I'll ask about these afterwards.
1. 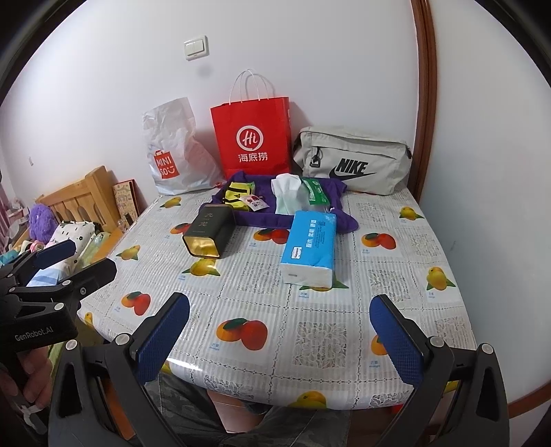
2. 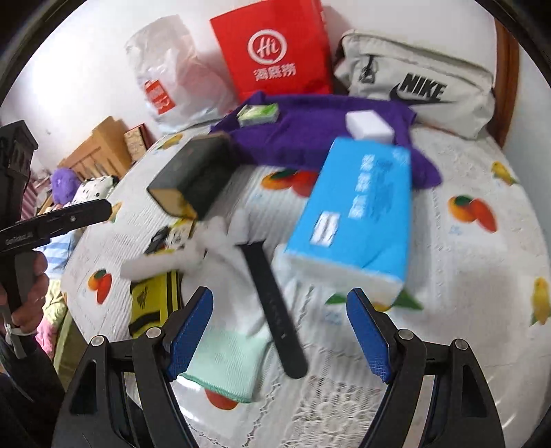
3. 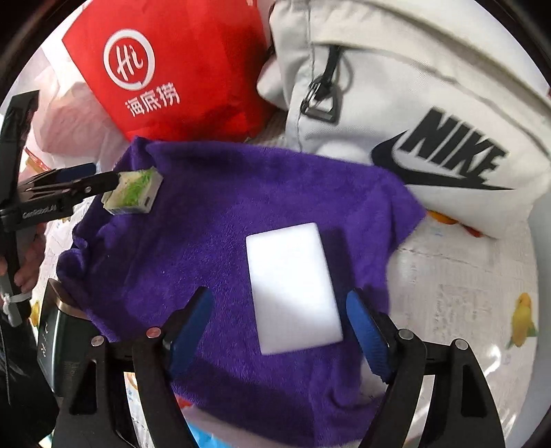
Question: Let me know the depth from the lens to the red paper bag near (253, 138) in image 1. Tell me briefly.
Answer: It's about 60.7 cm away.

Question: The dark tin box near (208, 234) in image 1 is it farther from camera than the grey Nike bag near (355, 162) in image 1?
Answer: nope

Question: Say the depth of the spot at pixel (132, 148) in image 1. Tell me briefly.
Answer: 75.5 cm, roughly.

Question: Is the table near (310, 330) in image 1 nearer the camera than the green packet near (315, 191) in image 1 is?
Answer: yep

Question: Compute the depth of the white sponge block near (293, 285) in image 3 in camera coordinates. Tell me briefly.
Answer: 12.7 cm from the camera.

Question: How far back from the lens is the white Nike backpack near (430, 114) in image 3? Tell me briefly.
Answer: Estimated at 10.0 cm.

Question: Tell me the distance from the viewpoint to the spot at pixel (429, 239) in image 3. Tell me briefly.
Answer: Somewhere near 16.0 cm.

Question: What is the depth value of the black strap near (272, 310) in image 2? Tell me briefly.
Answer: It's roughly 17.3 cm from the lens.

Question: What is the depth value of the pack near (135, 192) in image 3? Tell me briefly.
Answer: About 19.8 cm.

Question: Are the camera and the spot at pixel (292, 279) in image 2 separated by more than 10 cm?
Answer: yep

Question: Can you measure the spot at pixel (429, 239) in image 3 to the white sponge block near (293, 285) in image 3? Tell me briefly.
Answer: Around 13.6 cm.

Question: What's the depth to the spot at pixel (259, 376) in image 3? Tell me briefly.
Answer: Somewhere near 12.9 cm.

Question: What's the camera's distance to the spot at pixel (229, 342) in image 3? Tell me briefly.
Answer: Somewhere near 14.3 cm.

